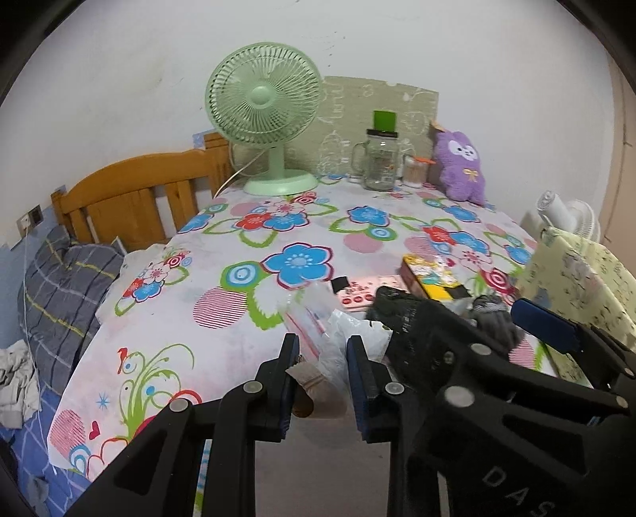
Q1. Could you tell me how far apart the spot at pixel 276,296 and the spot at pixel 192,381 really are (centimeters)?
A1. 11.5 centimeters or so.

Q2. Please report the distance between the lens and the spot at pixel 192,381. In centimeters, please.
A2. The depth is 15.7 centimeters.

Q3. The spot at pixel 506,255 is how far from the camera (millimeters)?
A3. Looks like 311 millimeters.

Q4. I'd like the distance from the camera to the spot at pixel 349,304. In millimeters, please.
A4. Depth: 218 millimeters.

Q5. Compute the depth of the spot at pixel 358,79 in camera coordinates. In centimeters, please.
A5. I'd estimate 47.0 centimeters.

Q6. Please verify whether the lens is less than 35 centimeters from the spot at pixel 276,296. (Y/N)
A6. Y

